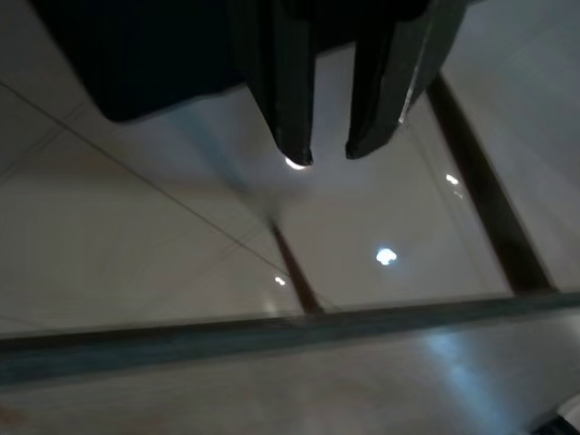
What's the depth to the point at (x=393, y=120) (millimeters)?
86 mm
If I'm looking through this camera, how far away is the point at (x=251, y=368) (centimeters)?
16.0 cm
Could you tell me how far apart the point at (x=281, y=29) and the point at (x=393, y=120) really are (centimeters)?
3.1 cm
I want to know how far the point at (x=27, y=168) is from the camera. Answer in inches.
35.2 in
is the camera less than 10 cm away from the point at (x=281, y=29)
yes
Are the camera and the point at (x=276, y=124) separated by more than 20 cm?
no
